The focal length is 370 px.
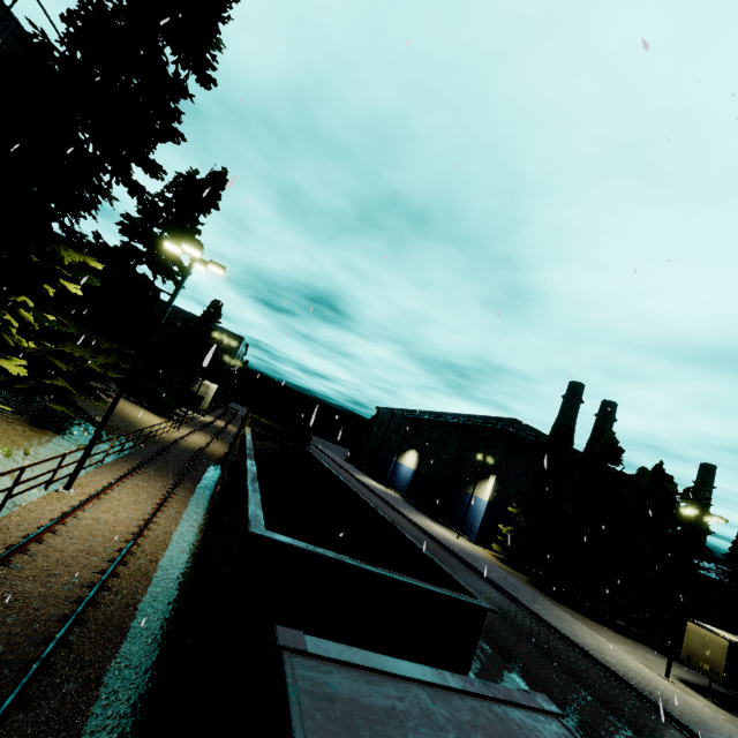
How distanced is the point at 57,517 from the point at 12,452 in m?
4.68

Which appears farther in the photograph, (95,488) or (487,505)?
(487,505)

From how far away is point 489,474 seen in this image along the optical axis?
47312mm

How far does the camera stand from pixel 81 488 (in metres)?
13.9

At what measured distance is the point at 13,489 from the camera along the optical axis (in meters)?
10.5

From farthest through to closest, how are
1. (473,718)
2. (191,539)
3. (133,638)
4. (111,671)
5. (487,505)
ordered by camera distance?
(487,505) → (191,539) → (133,638) → (111,671) → (473,718)

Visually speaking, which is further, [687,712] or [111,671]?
[687,712]

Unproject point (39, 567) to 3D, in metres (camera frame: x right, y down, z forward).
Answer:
(-7.71, 4.66, 8.64)

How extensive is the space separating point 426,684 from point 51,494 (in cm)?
1517

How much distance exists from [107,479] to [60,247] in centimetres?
962

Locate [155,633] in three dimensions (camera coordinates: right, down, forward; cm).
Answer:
(-471, 582, 812)

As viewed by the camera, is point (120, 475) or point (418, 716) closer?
point (418, 716)

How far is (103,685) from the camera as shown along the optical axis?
649 cm

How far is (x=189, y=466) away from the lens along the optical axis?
74.3 feet

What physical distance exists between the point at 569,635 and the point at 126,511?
79.5 ft

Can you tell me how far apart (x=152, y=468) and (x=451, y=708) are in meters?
21.5

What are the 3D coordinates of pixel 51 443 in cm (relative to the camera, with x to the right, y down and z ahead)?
(-1394, 326, 1619)

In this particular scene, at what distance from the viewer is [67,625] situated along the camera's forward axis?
7.04 m

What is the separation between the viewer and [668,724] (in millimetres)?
15523

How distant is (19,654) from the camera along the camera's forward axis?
6.32 meters

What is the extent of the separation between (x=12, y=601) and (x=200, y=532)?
7.20 metres

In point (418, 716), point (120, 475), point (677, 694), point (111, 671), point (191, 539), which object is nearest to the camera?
point (418, 716)

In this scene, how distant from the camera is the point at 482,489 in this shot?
4725cm
